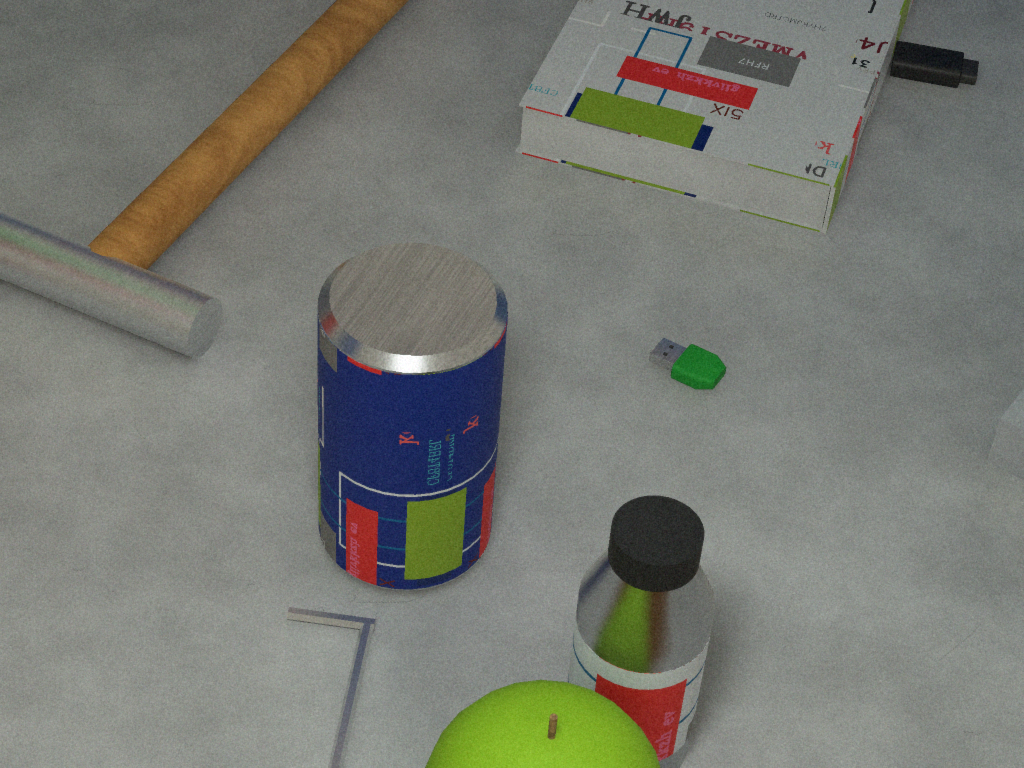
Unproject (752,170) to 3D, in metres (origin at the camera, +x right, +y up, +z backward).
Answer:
(0.107, 0.095, -0.974)

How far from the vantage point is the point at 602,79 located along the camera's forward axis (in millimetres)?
1007

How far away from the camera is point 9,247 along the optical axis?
2.977 feet

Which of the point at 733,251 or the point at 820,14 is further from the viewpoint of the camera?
the point at 820,14

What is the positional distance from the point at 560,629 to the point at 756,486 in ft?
0.361

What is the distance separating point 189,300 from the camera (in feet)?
2.910

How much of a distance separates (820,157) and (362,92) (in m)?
0.220

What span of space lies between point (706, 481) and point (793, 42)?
268 millimetres

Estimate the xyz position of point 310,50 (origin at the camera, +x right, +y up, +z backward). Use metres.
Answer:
(-0.094, 0.155, -1.014)

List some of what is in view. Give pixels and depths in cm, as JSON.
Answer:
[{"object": "plug", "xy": [932, 65], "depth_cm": 106.0}, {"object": "USB stick", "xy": [689, 364], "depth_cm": 90.4}]

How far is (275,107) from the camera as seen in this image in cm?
98.8

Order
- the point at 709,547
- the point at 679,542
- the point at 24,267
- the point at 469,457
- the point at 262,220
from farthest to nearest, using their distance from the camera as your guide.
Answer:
the point at 262,220
the point at 24,267
the point at 709,547
the point at 469,457
the point at 679,542

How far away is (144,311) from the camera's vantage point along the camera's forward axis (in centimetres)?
88.9

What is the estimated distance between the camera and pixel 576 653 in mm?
734

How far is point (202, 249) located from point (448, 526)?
8.65 inches

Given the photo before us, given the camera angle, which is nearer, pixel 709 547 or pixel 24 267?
pixel 709 547

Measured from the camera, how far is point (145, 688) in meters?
0.781

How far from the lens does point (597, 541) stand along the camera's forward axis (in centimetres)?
84.3
